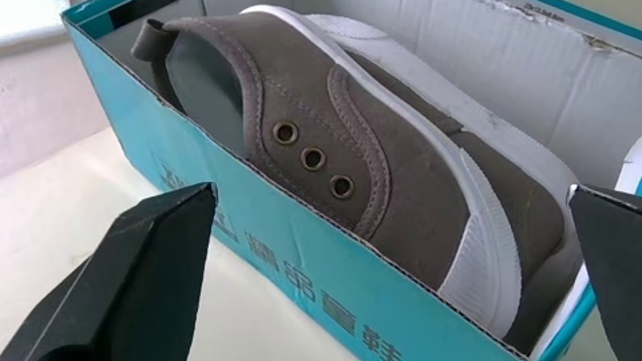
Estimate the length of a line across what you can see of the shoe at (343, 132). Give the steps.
Real size ≈ 12.1 cm
Edges: (181, 20), (520, 256)
Size in the image = √((520 − 181)² + (256 − 20)²) = 413 px
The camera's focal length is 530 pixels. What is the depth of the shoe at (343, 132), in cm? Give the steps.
Depth = focal length × real size / size in the image = 530 × 12.1 / 413 = 15.5 cm
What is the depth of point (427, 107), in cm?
17.8
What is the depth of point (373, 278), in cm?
12.3
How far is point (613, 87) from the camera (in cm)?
17.5
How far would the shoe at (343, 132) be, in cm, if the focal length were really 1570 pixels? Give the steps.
Depth = focal length × real size / size in the image = 1570 × 12.1 / 413 = 46.0 cm
